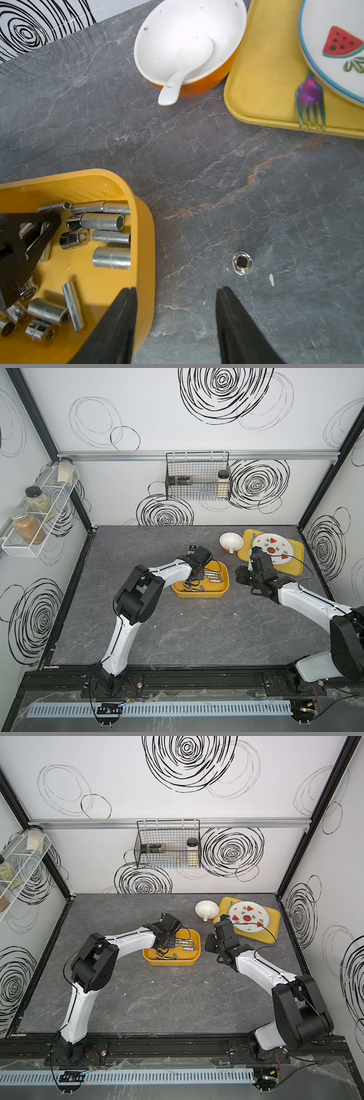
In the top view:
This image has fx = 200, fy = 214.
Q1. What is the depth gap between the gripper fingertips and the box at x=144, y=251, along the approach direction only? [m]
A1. 0.063m ahead.

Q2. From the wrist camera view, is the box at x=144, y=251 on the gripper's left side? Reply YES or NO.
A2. YES

